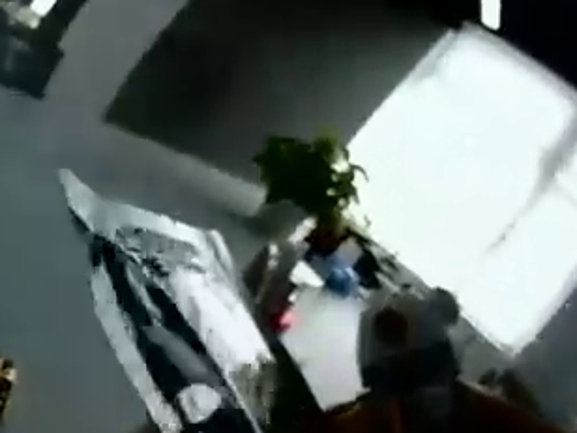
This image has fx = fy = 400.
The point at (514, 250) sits 2.14 m from the camera.
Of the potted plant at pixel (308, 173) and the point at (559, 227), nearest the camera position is the potted plant at pixel (308, 173).
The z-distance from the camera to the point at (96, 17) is 2.17 m.
